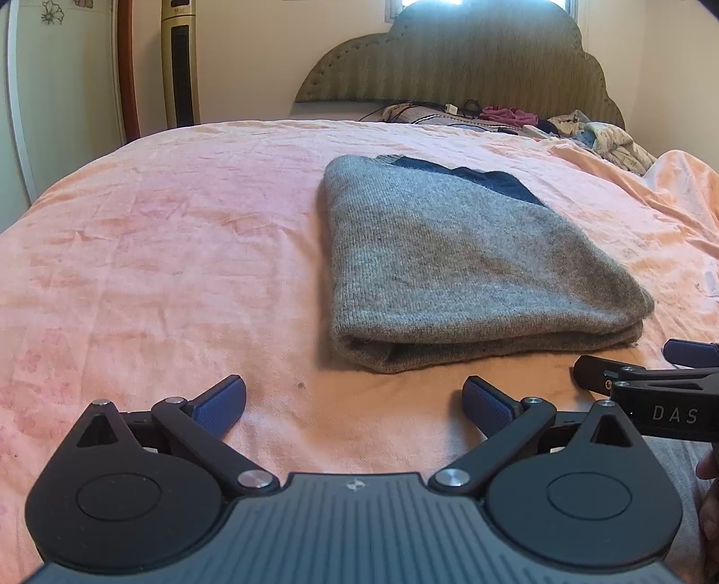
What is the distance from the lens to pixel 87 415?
0.073m

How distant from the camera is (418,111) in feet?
3.664

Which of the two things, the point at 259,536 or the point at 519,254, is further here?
the point at 519,254

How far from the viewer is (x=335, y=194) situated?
24.6 centimetres

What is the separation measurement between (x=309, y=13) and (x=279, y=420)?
1.501 meters

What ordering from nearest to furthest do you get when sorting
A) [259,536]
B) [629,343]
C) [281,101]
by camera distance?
[259,536]
[629,343]
[281,101]

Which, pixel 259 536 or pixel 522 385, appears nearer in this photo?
pixel 259 536

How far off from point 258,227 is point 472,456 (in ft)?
0.796

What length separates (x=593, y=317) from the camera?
16.0 centimetres

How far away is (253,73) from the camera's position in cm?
110.8

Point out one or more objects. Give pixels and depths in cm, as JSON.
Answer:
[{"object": "pink bedspread", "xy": [180, 252], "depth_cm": 23.0}, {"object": "tower fan", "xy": [180, 63], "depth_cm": 85.6}, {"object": "padded headboard", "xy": [463, 59], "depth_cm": 119.1}, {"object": "grey knit garment", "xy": [468, 265], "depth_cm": 18.6}]

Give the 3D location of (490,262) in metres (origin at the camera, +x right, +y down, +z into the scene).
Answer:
(0.081, -0.022, 0.190)

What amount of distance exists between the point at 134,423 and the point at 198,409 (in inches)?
0.92

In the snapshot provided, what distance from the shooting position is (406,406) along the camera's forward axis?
144 millimetres

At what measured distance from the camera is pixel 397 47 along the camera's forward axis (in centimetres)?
113.0

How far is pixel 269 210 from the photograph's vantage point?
0.290 m

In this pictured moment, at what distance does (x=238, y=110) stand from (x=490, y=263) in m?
1.389

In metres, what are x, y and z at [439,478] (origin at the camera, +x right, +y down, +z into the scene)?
(0.017, 0.036, 0.060)
